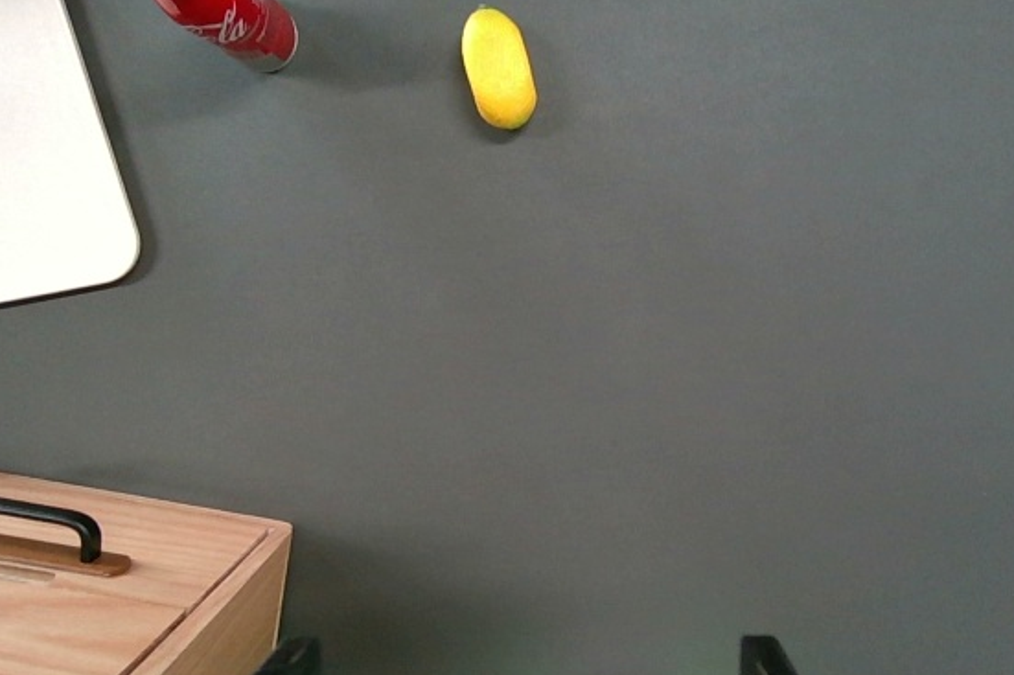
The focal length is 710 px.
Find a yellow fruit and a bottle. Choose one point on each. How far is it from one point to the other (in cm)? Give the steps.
Yellow fruit: pixel (499, 67), depth ≈ 50.4 cm
Bottle: pixel (219, 4), depth ≈ 43.1 cm
Offset in the image plane ≈ 16.5 cm
Depth offset = 50.4 - 43.1 = 7.3 cm
Straight-line distance = √(offset in the image plane² + depth offset²) = √(16.5² + 7.3²) = 18.0 cm
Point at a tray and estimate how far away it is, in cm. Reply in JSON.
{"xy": [35, 168], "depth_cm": 53.8}
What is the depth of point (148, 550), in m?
0.492
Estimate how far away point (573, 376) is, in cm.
59.5
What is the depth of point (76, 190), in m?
0.542
